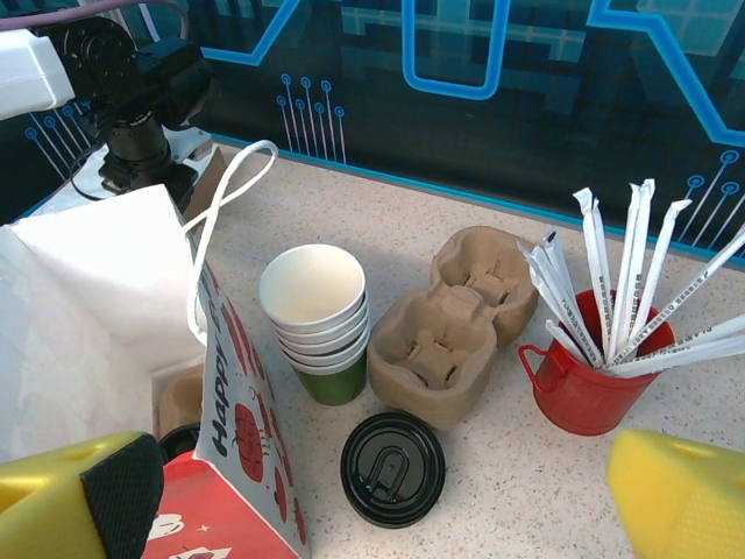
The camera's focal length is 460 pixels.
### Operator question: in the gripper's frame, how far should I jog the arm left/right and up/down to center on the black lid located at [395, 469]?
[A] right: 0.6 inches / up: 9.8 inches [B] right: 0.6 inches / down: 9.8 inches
B

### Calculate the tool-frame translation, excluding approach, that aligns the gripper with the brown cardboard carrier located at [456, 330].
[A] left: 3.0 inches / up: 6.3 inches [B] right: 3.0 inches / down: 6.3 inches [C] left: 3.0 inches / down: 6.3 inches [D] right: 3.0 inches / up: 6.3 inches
B

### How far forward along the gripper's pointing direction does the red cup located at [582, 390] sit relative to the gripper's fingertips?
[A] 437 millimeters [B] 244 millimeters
B

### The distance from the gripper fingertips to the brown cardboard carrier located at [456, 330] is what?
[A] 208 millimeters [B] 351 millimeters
B

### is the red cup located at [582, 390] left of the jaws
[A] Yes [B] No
B

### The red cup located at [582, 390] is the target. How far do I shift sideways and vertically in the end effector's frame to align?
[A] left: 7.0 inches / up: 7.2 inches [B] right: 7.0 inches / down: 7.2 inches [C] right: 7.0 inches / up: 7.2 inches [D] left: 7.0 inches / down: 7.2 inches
B

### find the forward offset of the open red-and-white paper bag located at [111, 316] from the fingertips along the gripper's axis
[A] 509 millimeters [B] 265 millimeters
B

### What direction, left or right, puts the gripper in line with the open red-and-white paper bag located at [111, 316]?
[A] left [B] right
A

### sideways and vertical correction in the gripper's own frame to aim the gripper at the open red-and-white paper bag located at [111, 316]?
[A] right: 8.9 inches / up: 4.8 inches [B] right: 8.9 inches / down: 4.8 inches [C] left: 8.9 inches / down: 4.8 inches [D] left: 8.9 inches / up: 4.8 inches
C

